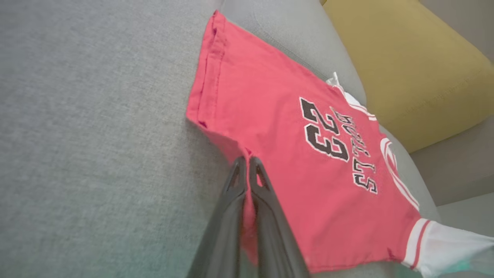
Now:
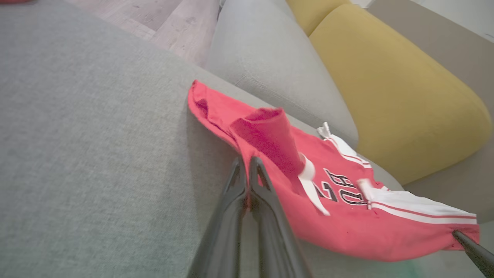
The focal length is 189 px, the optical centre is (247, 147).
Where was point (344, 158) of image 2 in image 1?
[351, 106]
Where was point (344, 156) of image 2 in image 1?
[351, 105]
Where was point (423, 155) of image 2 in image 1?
[430, 121]
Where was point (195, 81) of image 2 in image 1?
[215, 11]
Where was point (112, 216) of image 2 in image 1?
[152, 88]
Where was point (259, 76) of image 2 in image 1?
[271, 30]
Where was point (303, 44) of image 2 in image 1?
[317, 9]
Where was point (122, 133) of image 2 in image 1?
[155, 36]
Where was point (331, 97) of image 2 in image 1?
[342, 60]
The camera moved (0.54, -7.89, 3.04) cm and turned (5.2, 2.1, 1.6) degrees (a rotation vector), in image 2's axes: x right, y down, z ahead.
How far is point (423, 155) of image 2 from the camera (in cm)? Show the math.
Same point in image 1: (430, 121)
Lens distortion: too large to triangulate
Depth by eye ~ 63.1 cm
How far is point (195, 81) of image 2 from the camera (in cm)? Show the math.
Same point in image 1: (215, 11)
Lens distortion: small
With the camera's turn undone = (215, 11) rotated by (-5.2, -2.1, -1.6) degrees = (207, 36)
Disparity in y = 36 - 81 = -45 px
Pixels from centre = 36 - 147 = -111 px
Depth = (focal length * move down - pixels from centre * move ahead) / disparity = (189 * (-7.89) - (-111) * 3.04) / (-45) = (-1491.21 - (-337.44)) / (-45) = -1153.77 / (-45) = 25.6 cm
